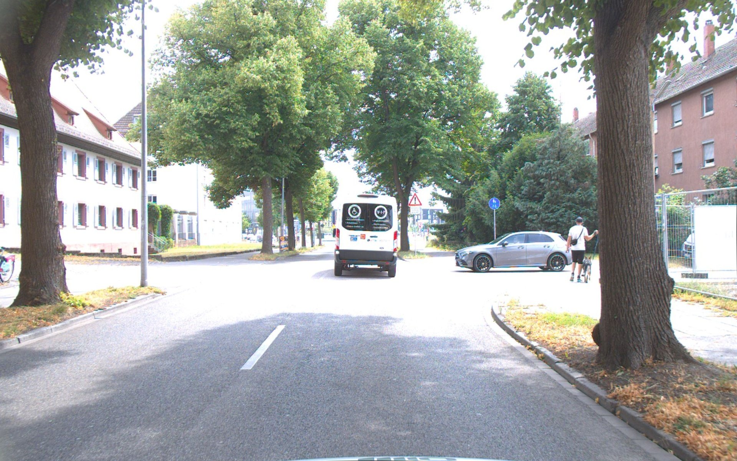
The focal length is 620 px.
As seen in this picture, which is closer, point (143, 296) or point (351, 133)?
point (143, 296)

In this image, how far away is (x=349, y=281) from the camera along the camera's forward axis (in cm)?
1799

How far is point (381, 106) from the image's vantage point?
47.9 m

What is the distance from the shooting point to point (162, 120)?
1372 inches

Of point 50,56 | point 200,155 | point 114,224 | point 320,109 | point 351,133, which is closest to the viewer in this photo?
point 50,56

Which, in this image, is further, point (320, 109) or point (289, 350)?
point (320, 109)

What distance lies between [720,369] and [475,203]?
31.2 meters

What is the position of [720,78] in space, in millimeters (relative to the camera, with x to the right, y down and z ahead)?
(18788, -7663, 33626)

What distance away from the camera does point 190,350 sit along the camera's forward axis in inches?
309

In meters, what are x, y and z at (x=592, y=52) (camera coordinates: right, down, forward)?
(2.40, -1.83, 6.83)

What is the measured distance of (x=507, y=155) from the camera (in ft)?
126

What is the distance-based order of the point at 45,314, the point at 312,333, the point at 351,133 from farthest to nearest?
the point at 351,133
the point at 45,314
the point at 312,333

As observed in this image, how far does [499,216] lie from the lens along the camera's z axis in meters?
35.9

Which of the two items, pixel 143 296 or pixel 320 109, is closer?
pixel 143 296

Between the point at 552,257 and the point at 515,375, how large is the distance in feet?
55.8

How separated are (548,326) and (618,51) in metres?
4.11

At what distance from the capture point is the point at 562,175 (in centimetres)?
3425

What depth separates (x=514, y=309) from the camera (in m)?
10.9

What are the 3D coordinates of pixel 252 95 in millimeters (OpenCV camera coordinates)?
(-6153, -6261, 31071)

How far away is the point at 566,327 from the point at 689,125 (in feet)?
108

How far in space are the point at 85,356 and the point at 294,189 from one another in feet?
135

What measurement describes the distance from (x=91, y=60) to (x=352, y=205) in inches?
353

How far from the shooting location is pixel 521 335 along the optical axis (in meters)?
8.88
